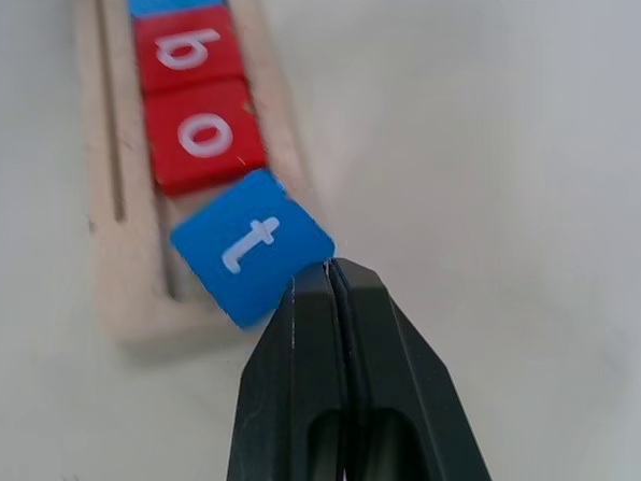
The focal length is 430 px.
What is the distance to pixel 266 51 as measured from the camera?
135 mm

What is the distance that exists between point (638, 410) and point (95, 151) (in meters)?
0.167

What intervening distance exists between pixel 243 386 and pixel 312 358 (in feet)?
0.044

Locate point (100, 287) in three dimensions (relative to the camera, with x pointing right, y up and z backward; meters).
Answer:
(-0.056, -0.012, -0.105)

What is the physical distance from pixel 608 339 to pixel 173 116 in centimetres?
13.9

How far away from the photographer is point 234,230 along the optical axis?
102 mm

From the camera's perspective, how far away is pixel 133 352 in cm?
11.1

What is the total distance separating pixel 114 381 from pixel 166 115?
0.073 metres

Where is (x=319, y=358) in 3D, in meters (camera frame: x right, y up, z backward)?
(0.000, -0.017, -0.062)

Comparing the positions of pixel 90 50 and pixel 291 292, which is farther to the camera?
pixel 90 50

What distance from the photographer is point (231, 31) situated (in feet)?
0.418

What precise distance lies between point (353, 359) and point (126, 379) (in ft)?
0.246

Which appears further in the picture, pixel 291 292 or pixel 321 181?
pixel 321 181

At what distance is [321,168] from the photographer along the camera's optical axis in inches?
5.45

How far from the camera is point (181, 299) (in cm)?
10.9

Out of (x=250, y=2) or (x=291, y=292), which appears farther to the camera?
(x=250, y=2)

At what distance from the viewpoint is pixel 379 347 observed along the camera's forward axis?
0.213ft

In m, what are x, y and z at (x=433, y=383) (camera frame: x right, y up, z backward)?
(0.017, -0.021, -0.064)

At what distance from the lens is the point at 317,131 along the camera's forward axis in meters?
0.143

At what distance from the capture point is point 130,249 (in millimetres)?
108
